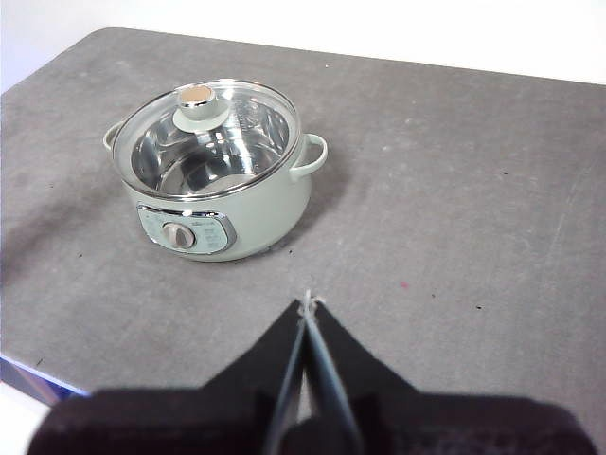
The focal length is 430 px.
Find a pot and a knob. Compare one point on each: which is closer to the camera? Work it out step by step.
Pot: pixel (209, 158), depth ~ 62.7 cm
Knob: pixel (180, 236), depth ~ 49.9 cm
Depths: 49.9 < 62.7
Closer to the camera: knob
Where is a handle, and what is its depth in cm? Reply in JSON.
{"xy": [297, 171], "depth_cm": 51.1}
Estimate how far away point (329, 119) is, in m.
0.756
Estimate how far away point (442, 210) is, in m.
0.601
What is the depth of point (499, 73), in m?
0.803
